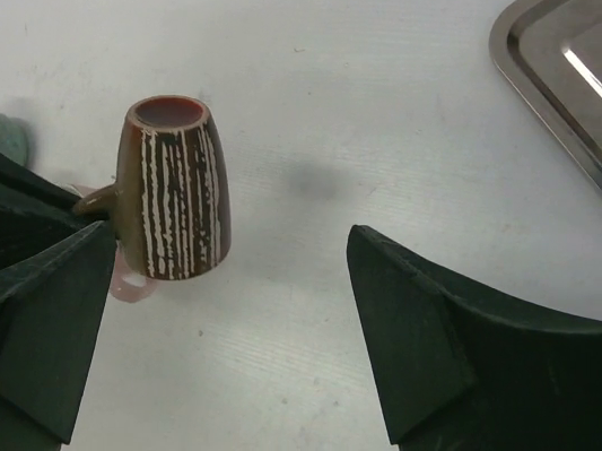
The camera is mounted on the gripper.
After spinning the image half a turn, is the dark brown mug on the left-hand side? no
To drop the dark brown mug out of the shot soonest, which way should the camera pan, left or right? right
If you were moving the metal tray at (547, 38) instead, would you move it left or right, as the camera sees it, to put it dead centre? left
